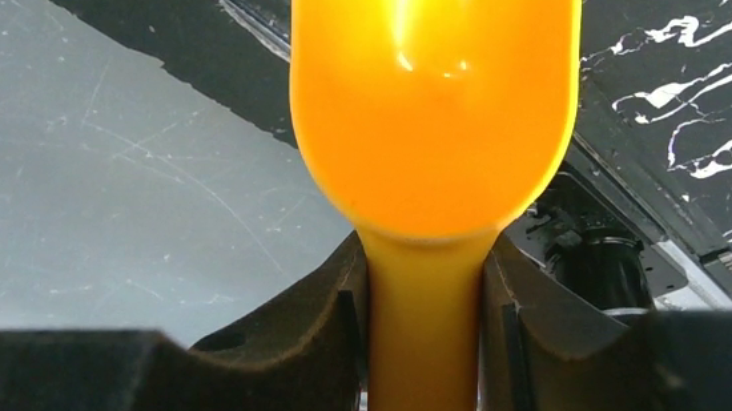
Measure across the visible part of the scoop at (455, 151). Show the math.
Real span ≈ 5.3 cm
Edge pixels: (300, 149), (562, 154)
Apparent span = √((562 - 300)² + (154 - 149)²) = 262 px
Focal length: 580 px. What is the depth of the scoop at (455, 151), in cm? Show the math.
Distance = focal length × real span / apparent span = 580 × 5.3 / 262 = 11.7 cm
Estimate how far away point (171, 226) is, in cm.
37.9
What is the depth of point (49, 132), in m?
0.31
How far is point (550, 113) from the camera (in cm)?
11.8
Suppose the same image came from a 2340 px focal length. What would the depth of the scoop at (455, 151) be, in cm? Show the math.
Distance = focal length × real span / apparent span = 2340 × 5.3 / 262 = 47.3 cm
